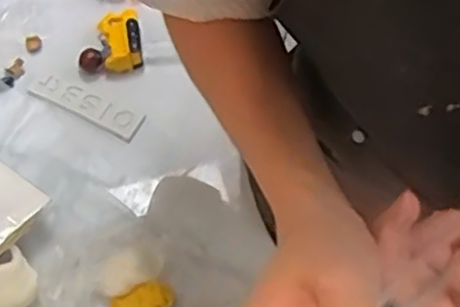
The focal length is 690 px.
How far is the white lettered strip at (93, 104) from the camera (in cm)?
75.9
